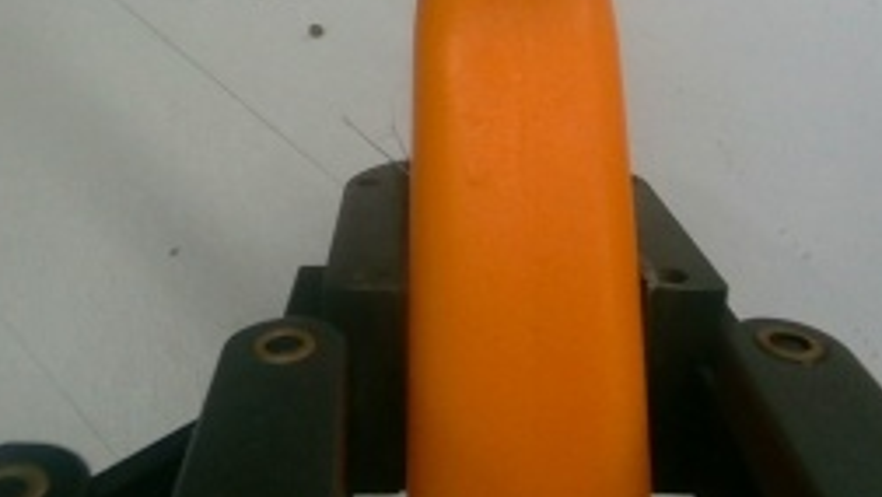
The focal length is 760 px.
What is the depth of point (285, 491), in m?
0.054
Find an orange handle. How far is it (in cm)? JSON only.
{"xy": [530, 446], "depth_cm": 7.0}
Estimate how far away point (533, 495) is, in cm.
6.9
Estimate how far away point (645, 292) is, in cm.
7.8
